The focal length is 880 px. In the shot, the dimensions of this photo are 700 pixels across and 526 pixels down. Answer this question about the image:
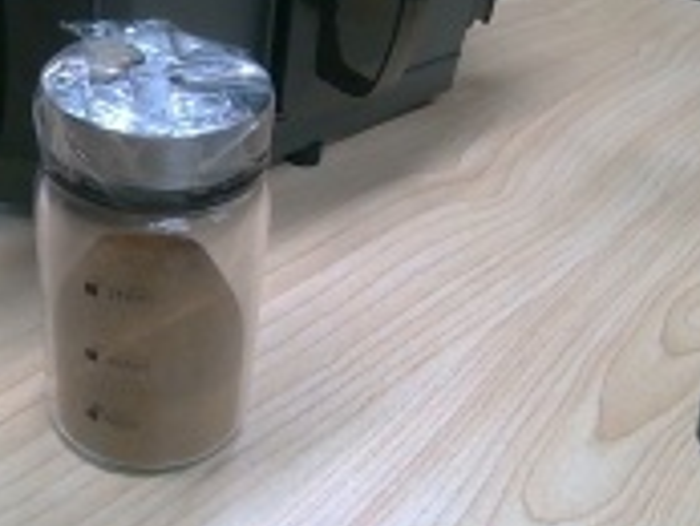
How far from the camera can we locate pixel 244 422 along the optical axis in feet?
0.961

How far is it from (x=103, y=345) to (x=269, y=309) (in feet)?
0.369

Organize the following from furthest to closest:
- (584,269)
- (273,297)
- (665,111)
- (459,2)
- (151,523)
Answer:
(665,111)
(459,2)
(584,269)
(273,297)
(151,523)

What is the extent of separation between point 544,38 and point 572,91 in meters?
0.104

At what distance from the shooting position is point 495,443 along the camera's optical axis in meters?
0.308

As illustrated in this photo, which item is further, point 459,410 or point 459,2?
point 459,2

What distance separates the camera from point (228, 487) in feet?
0.888

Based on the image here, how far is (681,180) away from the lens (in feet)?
1.639

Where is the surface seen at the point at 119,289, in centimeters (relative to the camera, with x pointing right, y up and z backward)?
(-6.2, -0.7, -23.1)

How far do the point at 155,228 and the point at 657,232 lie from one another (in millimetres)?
297

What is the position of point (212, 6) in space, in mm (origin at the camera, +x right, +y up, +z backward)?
(-55, 102, -343)

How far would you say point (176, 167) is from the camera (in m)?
0.216

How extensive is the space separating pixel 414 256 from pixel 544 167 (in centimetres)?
12.7

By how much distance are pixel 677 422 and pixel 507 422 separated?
0.061 meters

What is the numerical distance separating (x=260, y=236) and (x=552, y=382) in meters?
0.142

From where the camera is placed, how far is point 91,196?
0.718 ft

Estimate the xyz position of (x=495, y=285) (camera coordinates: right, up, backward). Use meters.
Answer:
(0.059, -0.009, -0.388)

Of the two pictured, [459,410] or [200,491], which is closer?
[200,491]

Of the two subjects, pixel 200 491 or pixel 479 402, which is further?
pixel 479 402

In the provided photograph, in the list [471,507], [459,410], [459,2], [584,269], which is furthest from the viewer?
[459,2]

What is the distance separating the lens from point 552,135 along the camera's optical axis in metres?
0.527

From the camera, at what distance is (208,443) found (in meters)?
0.273

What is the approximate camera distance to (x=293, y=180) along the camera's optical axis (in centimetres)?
43.7
